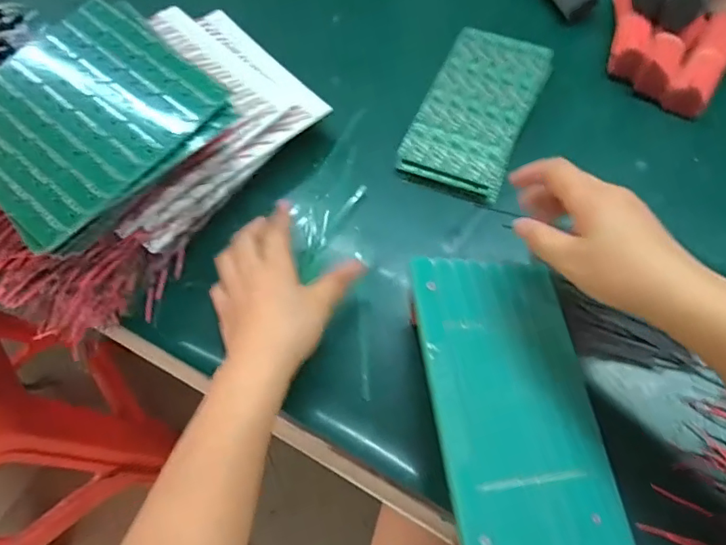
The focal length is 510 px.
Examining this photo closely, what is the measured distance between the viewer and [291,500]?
109.0 centimetres

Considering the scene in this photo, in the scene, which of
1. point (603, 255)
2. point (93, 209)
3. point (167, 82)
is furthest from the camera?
point (167, 82)

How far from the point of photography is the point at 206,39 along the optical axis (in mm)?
597

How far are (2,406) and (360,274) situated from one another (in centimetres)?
70.8

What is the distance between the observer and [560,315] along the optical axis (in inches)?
16.96

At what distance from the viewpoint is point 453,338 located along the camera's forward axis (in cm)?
38.3

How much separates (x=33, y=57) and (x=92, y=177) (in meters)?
0.154

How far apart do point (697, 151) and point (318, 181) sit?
0.385 meters

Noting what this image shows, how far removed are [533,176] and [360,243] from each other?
19.2 cm

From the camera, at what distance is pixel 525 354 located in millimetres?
401

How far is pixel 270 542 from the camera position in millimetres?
1071

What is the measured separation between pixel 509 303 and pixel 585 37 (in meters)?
0.366

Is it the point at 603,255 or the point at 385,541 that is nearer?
the point at 603,255

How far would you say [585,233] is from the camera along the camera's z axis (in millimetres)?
327

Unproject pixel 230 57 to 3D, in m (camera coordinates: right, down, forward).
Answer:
(-0.140, -0.230, 0.579)

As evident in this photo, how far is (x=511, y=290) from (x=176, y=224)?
1.031 ft

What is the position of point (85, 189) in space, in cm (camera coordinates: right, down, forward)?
(-22.5, -6.6, 44.2)

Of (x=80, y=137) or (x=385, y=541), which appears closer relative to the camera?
(x=80, y=137)

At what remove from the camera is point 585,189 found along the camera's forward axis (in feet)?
1.112

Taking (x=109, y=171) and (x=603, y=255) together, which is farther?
(x=109, y=171)

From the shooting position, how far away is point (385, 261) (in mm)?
502

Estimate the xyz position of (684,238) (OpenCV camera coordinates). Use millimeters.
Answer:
(306, -32, 466)

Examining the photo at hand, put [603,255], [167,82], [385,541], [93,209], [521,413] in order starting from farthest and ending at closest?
[385,541] > [167,82] > [93,209] > [521,413] > [603,255]
